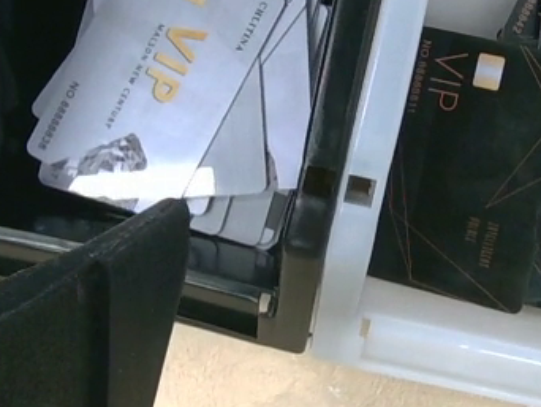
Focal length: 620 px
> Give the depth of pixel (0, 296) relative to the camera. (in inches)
3.9 inches
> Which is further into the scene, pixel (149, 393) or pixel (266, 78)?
Pixel (266, 78)
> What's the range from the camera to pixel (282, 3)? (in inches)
7.9 inches
